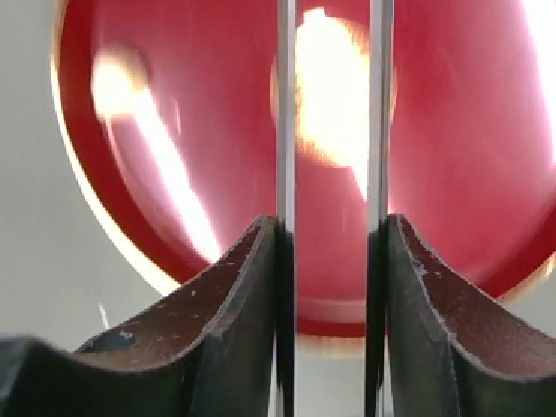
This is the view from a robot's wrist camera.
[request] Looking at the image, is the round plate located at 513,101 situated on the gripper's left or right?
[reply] right
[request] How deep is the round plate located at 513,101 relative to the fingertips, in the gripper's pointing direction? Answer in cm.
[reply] about 14.6 centimeters
